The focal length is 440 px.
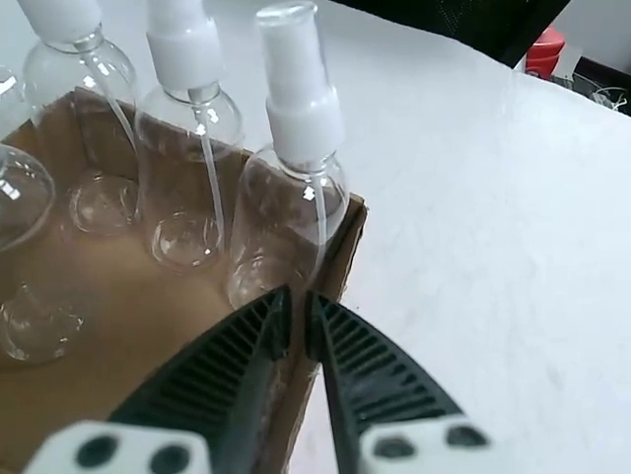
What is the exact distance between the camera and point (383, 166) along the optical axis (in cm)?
31.2

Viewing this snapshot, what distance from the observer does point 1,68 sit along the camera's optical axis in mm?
283

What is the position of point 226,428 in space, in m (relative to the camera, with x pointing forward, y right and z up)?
(0.082, -0.018, -0.035)

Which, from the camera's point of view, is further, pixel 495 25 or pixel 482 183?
pixel 495 25

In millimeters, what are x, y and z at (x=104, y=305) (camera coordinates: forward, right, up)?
(214, -105, -33)

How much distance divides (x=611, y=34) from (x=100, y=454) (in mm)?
2069

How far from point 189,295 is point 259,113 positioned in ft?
0.489

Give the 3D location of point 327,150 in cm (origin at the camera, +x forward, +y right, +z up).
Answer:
(13.8, 0.1, 2.7)

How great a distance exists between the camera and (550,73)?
1.187 metres

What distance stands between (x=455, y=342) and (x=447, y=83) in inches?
9.59

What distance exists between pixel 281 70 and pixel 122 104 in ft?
0.321

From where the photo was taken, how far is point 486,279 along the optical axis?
27.4cm

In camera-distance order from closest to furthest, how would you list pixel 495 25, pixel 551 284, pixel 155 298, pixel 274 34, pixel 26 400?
1. pixel 274 34
2. pixel 26 400
3. pixel 155 298
4. pixel 551 284
5. pixel 495 25

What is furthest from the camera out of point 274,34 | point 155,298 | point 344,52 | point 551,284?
point 344,52

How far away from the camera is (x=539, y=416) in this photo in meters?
0.230

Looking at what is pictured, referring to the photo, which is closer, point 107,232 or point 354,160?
point 107,232

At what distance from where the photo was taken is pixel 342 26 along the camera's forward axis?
0.405 meters

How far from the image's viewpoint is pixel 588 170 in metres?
0.364

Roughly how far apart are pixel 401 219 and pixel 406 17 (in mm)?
322

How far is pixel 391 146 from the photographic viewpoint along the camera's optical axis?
1.070 ft

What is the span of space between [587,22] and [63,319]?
1990 mm

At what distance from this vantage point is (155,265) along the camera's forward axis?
0.231 metres

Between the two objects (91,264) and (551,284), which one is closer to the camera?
(91,264)
